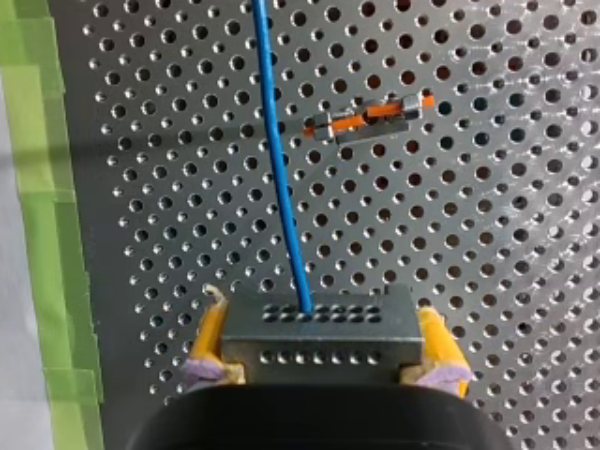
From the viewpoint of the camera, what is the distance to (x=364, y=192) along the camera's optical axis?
35.0 cm

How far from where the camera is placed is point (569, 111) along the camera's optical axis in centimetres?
32.3

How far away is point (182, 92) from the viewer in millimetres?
355

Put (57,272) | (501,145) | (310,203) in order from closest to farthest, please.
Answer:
(501,145) < (310,203) < (57,272)

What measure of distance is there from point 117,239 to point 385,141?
0.19 m

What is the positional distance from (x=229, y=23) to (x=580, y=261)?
255 mm

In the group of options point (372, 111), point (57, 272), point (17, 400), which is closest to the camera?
point (372, 111)

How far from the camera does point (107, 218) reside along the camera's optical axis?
1.241 ft

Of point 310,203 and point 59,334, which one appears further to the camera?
point 59,334

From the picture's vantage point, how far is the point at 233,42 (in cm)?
34.4

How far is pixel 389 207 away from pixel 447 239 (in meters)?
0.04

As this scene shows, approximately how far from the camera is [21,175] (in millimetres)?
382

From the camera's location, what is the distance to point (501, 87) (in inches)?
12.85

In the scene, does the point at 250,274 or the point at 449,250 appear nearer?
the point at 449,250

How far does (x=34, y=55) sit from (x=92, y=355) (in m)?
0.20

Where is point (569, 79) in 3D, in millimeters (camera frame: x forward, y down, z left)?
(320, -82, -153)

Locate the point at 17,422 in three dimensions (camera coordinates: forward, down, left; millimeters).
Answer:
(424, 147, 210)

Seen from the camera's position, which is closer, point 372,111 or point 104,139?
point 372,111

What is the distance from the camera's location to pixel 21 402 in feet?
1.38

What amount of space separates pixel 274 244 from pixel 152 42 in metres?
0.14

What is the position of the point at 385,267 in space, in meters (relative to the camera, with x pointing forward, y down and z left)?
(0.357, 0.027, -0.054)

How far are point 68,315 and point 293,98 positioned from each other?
8.54 inches

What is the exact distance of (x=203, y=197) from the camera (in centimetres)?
36.5
